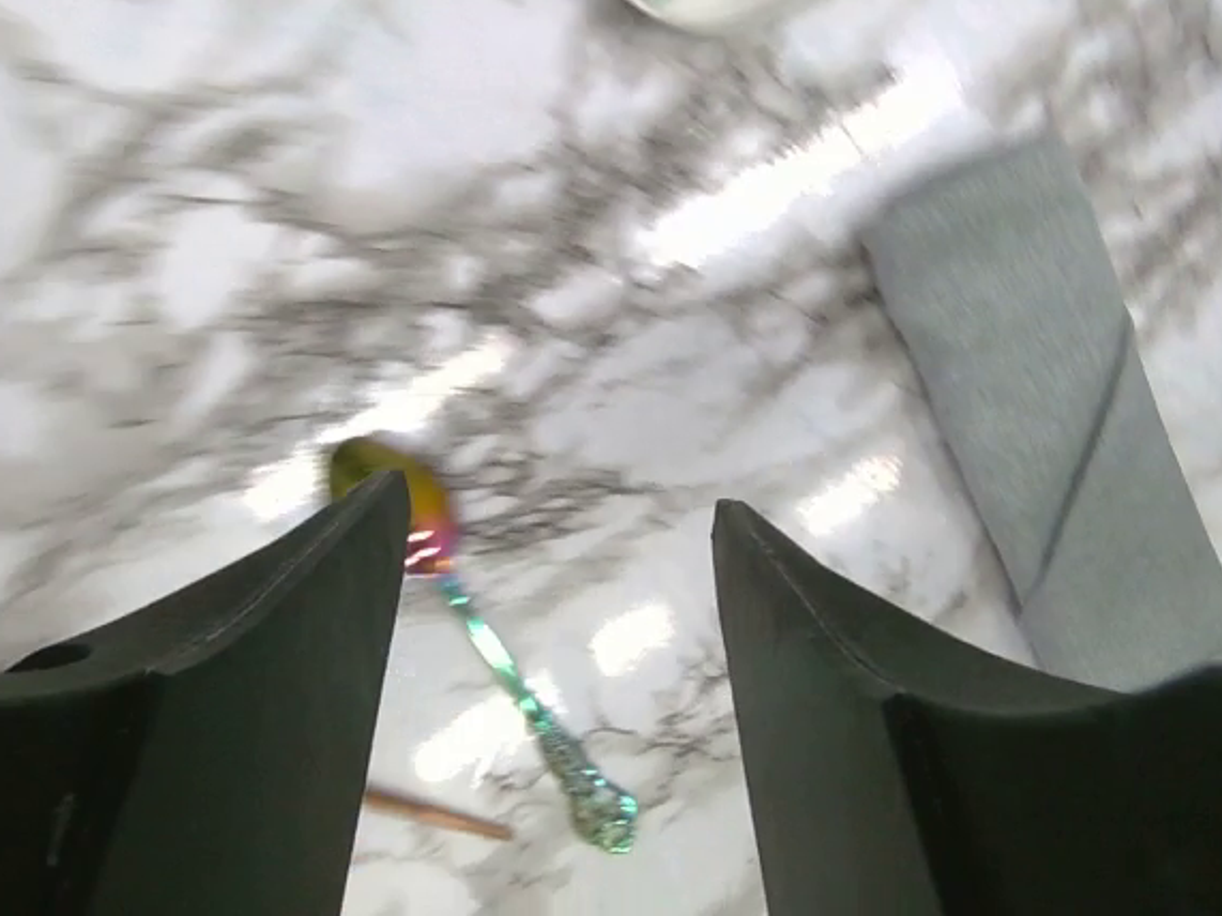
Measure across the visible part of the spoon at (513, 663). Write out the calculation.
Real size ~ 20.0 cm
Endpoints: (349, 439), (634, 827)
Size in pixels = sqrt((634 - 349)**2 + (827 - 439)**2) = 481 px
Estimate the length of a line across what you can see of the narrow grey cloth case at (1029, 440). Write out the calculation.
Real size ~ 7.9 cm
Endpoints: (959, 467), (1149, 396)
Size in pixels = sqrt((1149 - 959)**2 + (467 - 396)**2) = 203 px
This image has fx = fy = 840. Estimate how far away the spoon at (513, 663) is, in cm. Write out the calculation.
Depth = focal length * real size / size in pixels = 840 * 20.0 / 481 = 34.9 cm
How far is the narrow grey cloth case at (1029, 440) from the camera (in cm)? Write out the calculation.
Depth = focal length * real size / size in pixels = 840 * 7.9 / 203 = 32.7 cm
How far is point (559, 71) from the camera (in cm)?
33.4
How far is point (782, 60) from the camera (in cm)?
34.2
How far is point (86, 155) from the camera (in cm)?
31.9
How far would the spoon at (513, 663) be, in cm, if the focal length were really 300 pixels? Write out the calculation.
Depth = focal length * real size / size in pixels = 300 * 20.0 / 481 = 12.5 cm
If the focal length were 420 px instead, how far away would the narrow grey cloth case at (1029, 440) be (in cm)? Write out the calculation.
Depth = focal length * real size / size in pixels = 420 * 7.9 / 203 = 16.3 cm
